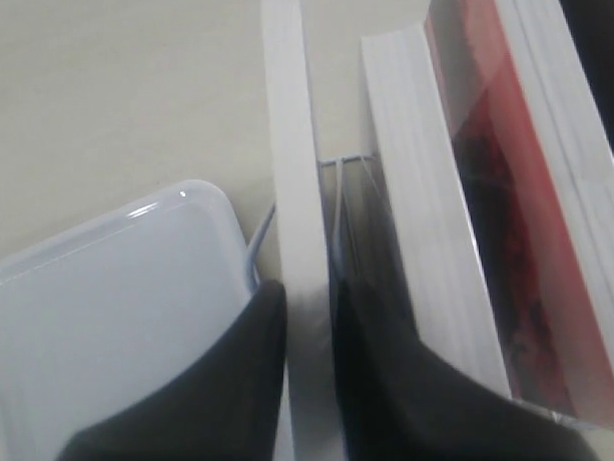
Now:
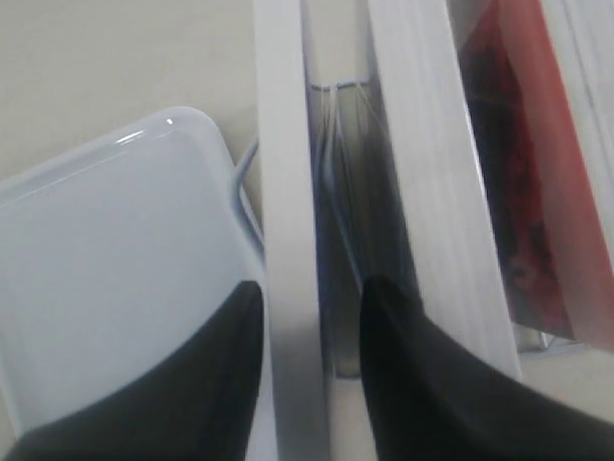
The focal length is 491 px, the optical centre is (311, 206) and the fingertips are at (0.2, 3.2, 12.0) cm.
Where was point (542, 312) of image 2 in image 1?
[545, 387]
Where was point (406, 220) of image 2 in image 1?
[408, 287]
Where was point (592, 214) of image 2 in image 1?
[583, 293]
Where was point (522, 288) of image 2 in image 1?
[525, 362]
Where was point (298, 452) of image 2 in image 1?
out of view
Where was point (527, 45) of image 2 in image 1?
[516, 137]
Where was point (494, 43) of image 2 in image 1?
[486, 132]
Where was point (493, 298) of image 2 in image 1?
[491, 360]
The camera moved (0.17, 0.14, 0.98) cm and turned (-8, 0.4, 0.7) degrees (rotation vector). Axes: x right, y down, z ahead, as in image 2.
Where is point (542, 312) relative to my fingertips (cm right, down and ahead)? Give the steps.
Same point in image 1: (545, 387)
Lens distortion: small
Without the rotation = (545, 387) rotated by (8, -0.4, -0.7) degrees = (533, 309)
Disparity in x = 533 - 542 = -9 px, too small to triangulate
Depth by eye ~ 13.8 cm
Right of the camera = (x - centre x) * depth / focal length = (542 - 311) * 13.8 / 491 = 6.5 cm
Down from the camera = (y - centre y) * depth / focal length = (312 - 206) * 13.8 / 491 = 3.0 cm
Offset = (right, down, depth) - fingertips = (6.5, 3.0, 13.8) - (0.2, 3.2, 12.0) = (6.3, -0.2, 1.8) cm
If I closed now, would that point be between the fingertips? no
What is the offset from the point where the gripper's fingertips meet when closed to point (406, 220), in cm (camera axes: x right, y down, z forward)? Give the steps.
Same point in image 1: (408, 287)
Lens distortion: small
Without the rotation = (408, 287) rotated by (8, -0.4, -0.7) degrees = (404, 217)
Disparity in y = 217 - 220 = -3 px, too small to triangulate
Depth by eye ~ 11.0 cm
Right of the camera = (x - centre x) * depth / focal length = (406 - 311) * 11.0 / 491 = 2.1 cm
Down from the camera = (y - centre y) * depth / focal length = (220 - 206) * 11.0 / 491 = 0.3 cm
Offset = (right, down, depth) - fingertips = (2.1, 0.3, 11.0) - (0.2, 3.2, 12.0) = (1.9, -2.9, -1.0) cm
If I closed now, would that point be between the fingertips? no
